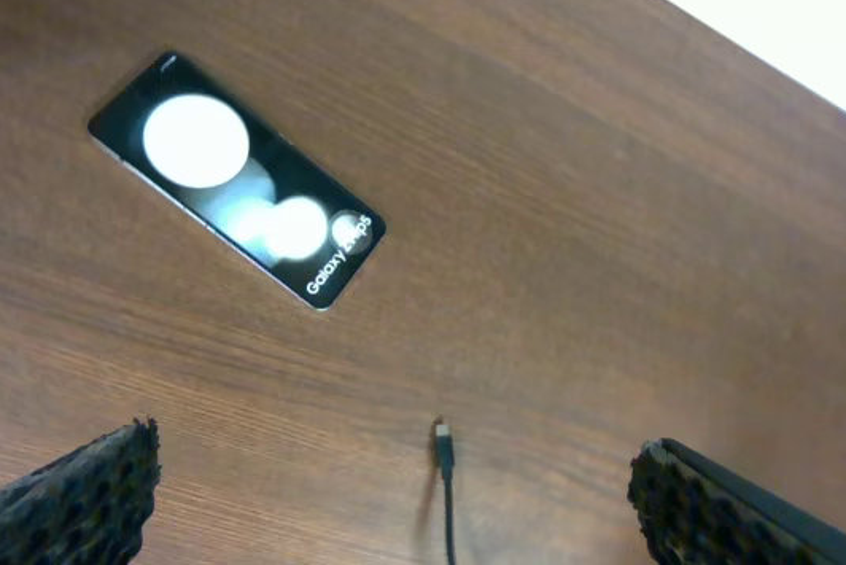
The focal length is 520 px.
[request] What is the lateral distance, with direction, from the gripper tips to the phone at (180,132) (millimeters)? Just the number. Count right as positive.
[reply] -130
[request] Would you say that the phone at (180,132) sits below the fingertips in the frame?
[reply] no
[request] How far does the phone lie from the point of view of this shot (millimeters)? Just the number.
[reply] 297
